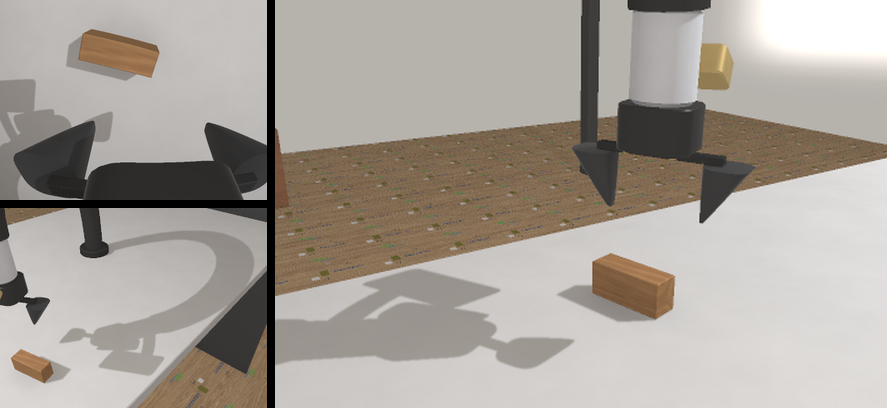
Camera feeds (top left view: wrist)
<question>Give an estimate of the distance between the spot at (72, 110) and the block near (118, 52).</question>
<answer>11 cm</answer>
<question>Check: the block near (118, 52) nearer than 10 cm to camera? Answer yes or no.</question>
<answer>No.</answer>
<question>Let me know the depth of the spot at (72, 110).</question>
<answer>It's about 21 cm away.</answer>
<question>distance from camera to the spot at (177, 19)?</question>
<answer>It's about 16 cm away.</answer>
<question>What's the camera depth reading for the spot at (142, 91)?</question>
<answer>Its depth is about 20 cm.</answer>
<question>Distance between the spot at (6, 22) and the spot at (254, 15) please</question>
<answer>About 28 cm apart.</answer>
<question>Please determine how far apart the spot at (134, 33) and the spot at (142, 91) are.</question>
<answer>Somewhere around 6 cm.</answer>
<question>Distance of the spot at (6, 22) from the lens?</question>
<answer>That's 16 cm.</answer>
